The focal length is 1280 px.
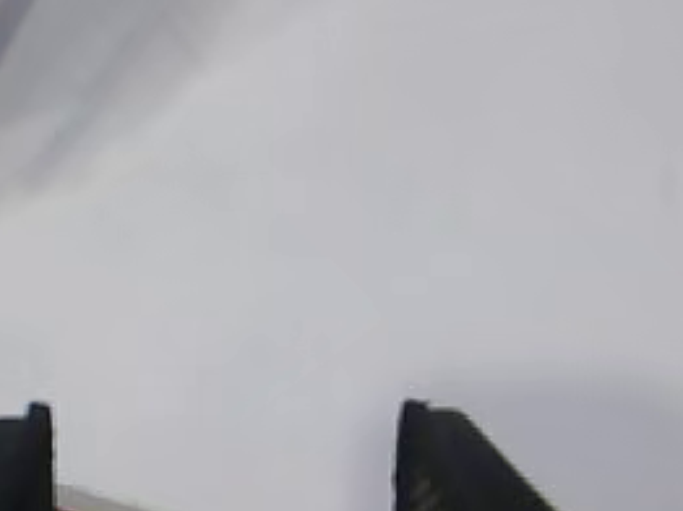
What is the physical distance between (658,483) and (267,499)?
0.367 feet

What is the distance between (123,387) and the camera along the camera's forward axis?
0.405 m

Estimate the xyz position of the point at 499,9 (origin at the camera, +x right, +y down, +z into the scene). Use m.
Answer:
(0.063, -0.100, 0.525)

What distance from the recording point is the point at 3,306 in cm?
43.0

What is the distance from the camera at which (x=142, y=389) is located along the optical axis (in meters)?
0.404

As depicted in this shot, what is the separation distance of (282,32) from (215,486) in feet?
0.701

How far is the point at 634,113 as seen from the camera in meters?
0.481

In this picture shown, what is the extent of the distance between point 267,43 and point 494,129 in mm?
102

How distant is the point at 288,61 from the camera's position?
0.509m

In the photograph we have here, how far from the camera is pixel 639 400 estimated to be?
15.62 inches

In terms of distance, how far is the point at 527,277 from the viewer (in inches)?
16.93

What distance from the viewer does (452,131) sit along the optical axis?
1.571ft

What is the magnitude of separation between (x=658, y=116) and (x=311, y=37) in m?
0.138

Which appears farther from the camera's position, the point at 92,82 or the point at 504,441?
the point at 92,82

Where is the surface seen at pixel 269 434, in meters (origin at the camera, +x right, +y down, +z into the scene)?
(-0.022, 0.055, 0.393)

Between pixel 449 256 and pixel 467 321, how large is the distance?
0.094ft

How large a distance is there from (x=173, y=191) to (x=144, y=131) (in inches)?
1.43

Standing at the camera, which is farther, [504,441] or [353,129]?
[353,129]

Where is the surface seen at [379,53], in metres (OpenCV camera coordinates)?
(0.015, -0.080, 0.510)

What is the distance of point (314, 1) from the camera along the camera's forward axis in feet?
1.749
